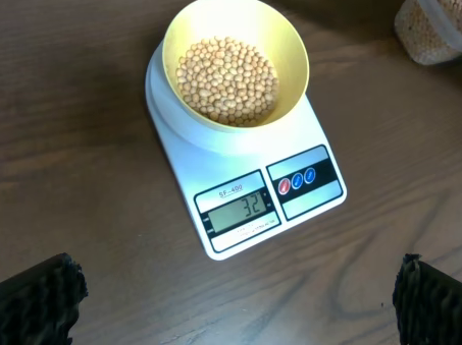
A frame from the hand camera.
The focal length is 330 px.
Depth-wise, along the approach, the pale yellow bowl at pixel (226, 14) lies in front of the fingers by 24.0 cm.
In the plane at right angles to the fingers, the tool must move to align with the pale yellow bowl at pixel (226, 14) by 1.3 cm to the left and 6.1 cm up.
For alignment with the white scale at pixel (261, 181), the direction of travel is right.
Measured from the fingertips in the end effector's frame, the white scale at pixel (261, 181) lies 1.8 cm to the right, 7.9 cm down and 19.7 cm forward.
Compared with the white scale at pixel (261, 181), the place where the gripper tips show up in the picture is lower.
